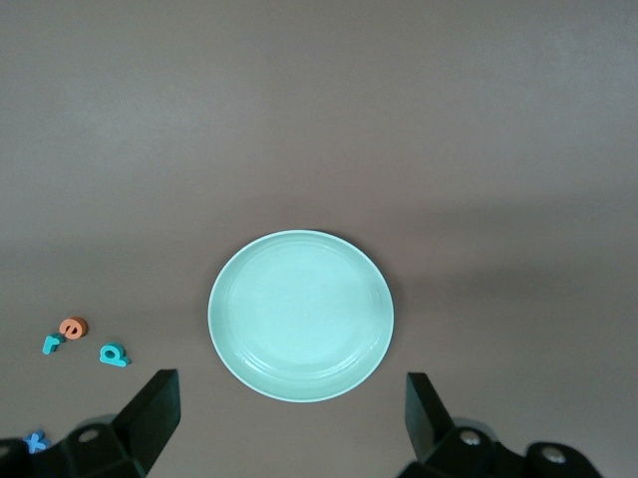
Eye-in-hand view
<question>Please estimate how far the green plate at (300, 316) lies ahead of the gripper tips along its pointing axis. Measure in centimetres. Format: JSON</question>
<answer>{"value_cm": 26.6}</answer>
